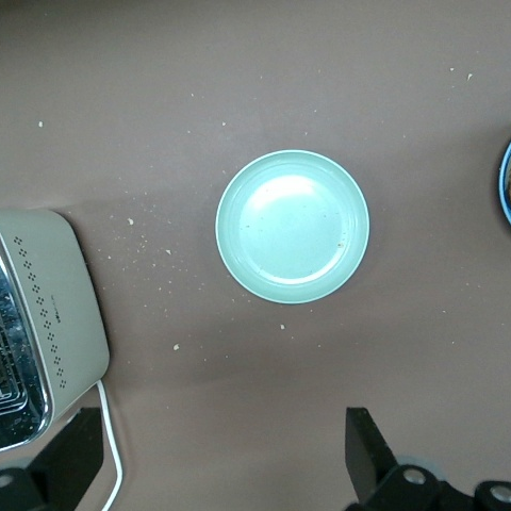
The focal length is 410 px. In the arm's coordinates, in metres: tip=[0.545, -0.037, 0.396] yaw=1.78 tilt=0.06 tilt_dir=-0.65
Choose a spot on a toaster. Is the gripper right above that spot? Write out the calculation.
Toaster: pixel (5, 274)
Where the gripper would land: (258, 267)
Gap right in the image ≈ -0.236 m
Gap up in the image ≈ 0.023 m
Image right, in the arm's axes = (cos(yaw), sin(yaw)) = (cos(1.78), sin(1.78)) = (-0.208, 0.978)
Image up, in the arm's axes = (-sin(yaw), cos(yaw)) = (-0.978, -0.208)
Move = gap right · image right + gap up · image up = -0.236 · (-0.208, 0.978) + 0.023 · (-0.978, -0.208) = (0.027, -0.236) m
Goal = tip + move = (0.545, -0.037) + (0.027, -0.236) = (0.572, -0.273) m
Length of the move = √(0.027² + (-0.236)²) = 0.238 m
Lined up (within 0.02 m)? 0.238 ≥ 0.02, so no
